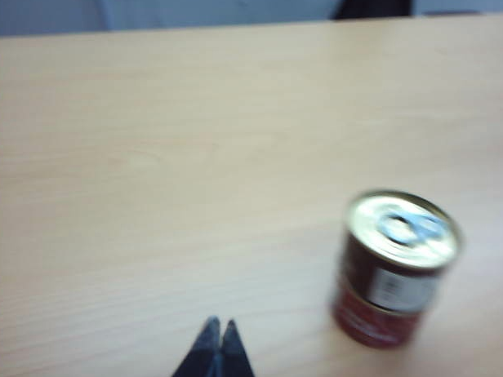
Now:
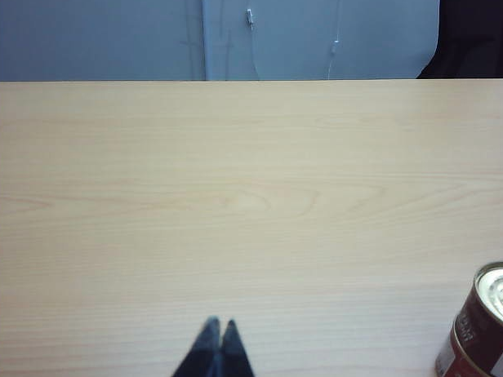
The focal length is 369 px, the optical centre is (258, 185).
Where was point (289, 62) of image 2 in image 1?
[197, 9]
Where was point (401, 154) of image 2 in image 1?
[301, 98]
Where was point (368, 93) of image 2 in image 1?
[270, 37]
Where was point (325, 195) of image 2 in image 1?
[224, 146]
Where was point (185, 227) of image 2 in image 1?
[67, 197]
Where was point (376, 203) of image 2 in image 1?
[275, 150]
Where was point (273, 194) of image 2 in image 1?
[168, 151]
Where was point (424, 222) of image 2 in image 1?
[320, 163]
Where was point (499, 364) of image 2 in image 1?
[375, 291]
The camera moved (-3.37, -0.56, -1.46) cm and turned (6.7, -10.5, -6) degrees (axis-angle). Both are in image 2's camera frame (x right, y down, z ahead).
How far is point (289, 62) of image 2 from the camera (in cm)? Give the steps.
In image 1: (197, 9)
Lens distortion: small
With the camera's turn undone = (197, 9) rotated by (-6.7, 10.5, 6) degrees = (282, 59)
Parallax in x = 282 − 289 = -7 px, too small to triangulate
Estimated depth ≈ 193.4 cm
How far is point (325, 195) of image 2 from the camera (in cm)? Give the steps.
In image 1: (224, 146)
Lens distortion: small
With the camera's turn undone = (224, 146) rotated by (-6.7, 10.5, 6) degrees = (294, 190)
Parallax in x = 294 − 325 = -31 px
Pixels from centre = 294 − 258 = 36 px
Depth = (focal length × move right − pixels from centre × move ahead) ÷ parallax = (369 × (-3.37) − 36 × (-1.46)) ÷ (-31) = (-1243.53 − (-52.56)) ÷ (-31) = -1190.97 ÷ (-31) = 38.4 cm
